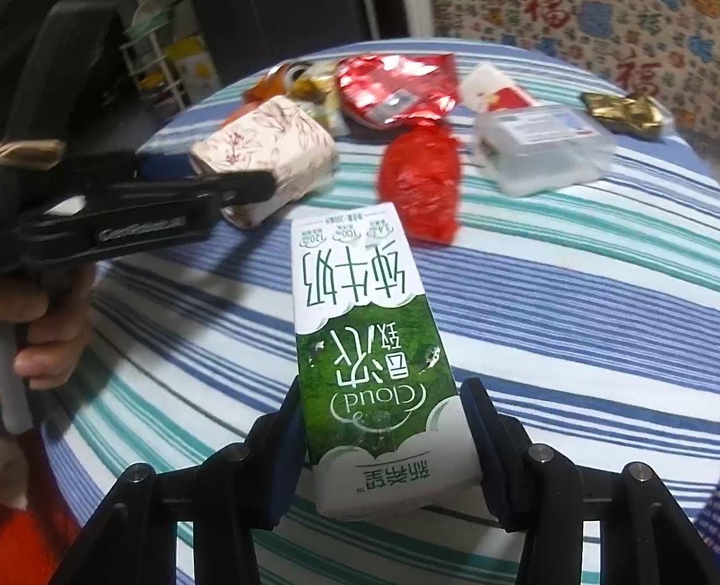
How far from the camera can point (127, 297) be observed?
20.9 centimetres

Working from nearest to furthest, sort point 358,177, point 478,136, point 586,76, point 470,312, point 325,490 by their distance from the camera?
point 325,490 < point 470,312 < point 478,136 < point 358,177 < point 586,76

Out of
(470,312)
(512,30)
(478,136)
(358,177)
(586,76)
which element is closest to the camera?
(470,312)

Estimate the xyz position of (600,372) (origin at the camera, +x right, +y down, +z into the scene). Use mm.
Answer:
(102, 34, 121)

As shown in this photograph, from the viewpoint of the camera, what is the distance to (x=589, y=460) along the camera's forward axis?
0.334 feet

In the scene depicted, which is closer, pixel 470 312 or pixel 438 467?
pixel 438 467

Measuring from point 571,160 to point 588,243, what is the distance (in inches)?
2.15

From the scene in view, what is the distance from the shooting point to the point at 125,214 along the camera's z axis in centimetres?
10.0

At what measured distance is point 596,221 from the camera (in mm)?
167

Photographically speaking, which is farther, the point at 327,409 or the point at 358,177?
the point at 358,177

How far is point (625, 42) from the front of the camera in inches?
17.88

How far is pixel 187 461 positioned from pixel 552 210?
234mm

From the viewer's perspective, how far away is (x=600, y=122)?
0.709 feet

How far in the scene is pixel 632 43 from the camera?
0.441 metres

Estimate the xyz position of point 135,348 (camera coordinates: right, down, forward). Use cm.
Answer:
(-13.8, 3.3, 18.0)

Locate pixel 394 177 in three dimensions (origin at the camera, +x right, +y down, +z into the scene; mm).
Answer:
(17, -59, 172)

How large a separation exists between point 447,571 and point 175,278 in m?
0.217

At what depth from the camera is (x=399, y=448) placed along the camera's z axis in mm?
89

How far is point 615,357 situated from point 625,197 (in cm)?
12.1

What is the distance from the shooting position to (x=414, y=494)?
0.081 metres

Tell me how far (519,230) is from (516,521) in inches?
6.00

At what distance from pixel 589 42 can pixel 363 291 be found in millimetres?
870

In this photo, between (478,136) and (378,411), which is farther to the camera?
(478,136)
